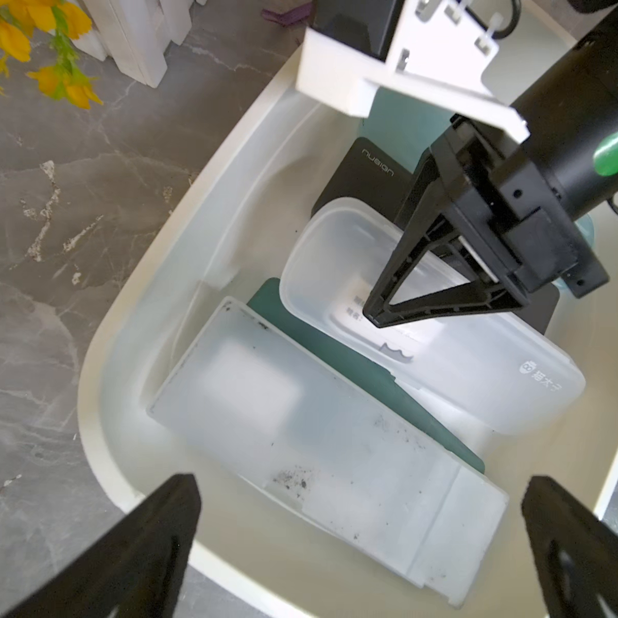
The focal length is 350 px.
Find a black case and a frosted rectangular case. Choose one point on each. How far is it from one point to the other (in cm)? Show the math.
Black case: at (355, 176), depth ~ 24.4 cm
Frosted rectangular case: at (312, 443), depth ~ 19.4 cm
Difference in the image plane ~ 15.9 cm
Depth difference = 24.4 - 19.4 = 5.0 cm
Distance = sqrt(difference in the image plane**2 + depth difference**2) = sqrt(15.9**2 + 5.0**2) = 16.7 cm
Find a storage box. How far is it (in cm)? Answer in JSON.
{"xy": [146, 320], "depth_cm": 16.9}
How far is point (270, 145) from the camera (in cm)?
20.2
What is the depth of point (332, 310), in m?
0.204
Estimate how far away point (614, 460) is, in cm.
20.8
